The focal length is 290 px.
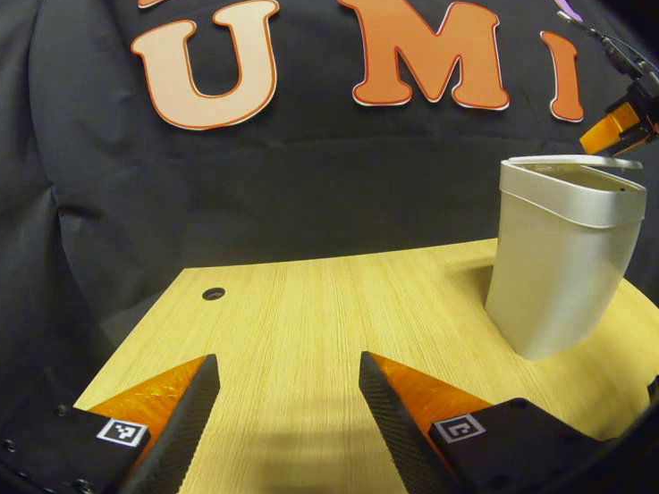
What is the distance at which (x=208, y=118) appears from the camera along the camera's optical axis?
1.564 ft

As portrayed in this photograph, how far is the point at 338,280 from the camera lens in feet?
2.096

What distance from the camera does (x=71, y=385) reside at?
1.315ft

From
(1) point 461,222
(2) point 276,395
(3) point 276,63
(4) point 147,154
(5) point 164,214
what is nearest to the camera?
(2) point 276,395

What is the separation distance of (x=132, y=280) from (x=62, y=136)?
17.24 inches

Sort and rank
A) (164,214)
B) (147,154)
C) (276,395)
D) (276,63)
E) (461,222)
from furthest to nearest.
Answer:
(461,222), (164,214), (147,154), (276,63), (276,395)

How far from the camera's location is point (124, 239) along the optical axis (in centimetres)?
54.5

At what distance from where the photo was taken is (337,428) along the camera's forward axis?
0.991ft

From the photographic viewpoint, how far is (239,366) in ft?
1.374

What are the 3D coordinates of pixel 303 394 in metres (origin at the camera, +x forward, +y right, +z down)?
(0.366, -0.030, 0.244)

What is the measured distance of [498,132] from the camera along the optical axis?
21.77 inches

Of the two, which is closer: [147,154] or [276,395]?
[276,395]

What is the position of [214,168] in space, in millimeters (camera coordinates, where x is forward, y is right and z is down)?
(549, -241, -190)

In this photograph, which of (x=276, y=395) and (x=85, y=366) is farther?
(x=85, y=366)

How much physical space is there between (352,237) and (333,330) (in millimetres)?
286

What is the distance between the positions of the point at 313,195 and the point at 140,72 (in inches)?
19.92

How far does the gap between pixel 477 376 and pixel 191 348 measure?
0.485 metres

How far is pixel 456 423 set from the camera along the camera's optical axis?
7.1cm

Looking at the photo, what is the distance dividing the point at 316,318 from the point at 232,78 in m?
0.553

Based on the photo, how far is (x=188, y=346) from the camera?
0.459m

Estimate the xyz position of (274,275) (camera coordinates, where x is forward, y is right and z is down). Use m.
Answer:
(0.676, -0.132, 0.079)

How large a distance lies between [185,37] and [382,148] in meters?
0.495

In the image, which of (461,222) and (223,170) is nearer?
(223,170)
